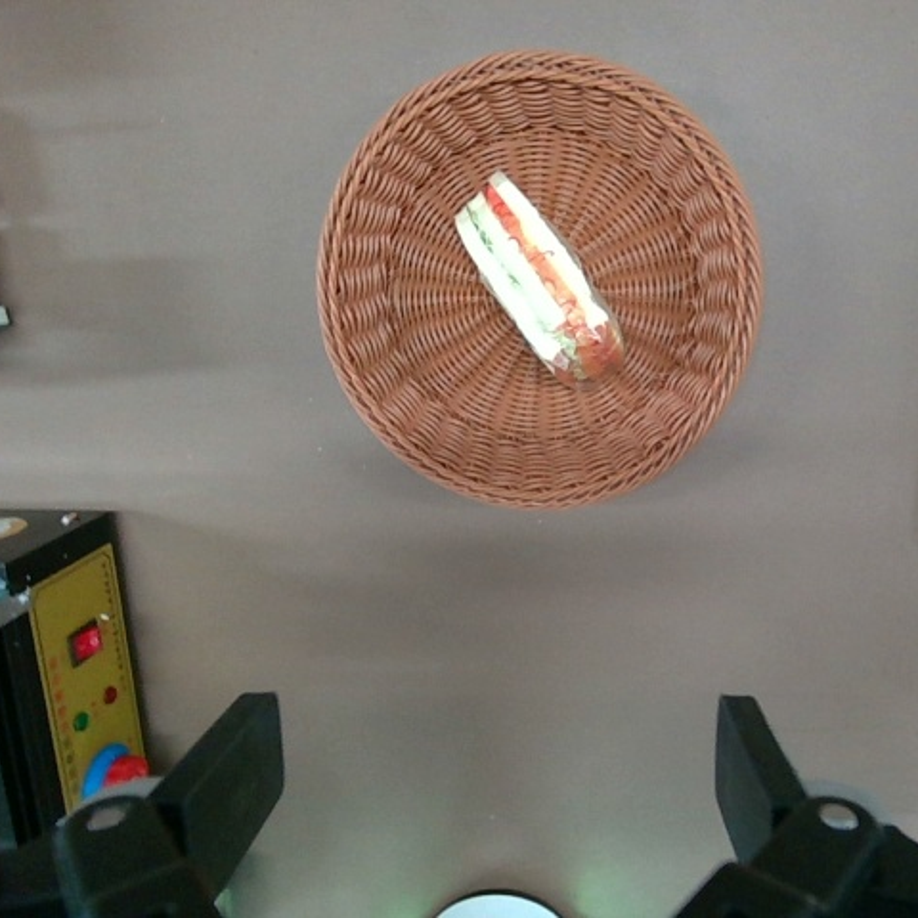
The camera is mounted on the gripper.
### For the next grasp on the round reddish-brown basket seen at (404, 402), shift left or shift right?
left

### If we only count the gripper's forward direction, how far is the round reddish-brown basket from the fingertips in inches? Just the number.
15.2

### what in-plane offset gets the end effector aligned with the sandwich in the wrist cam view
Report lengths in inches.
0.1 right and 4.6 up

### How far should the end effector advance along its axis to be level with the sandwich in inches? Just the number.
12.1

### Up or down relative to the camera picture to get the arm pointing at the round reddish-brown basket?
up

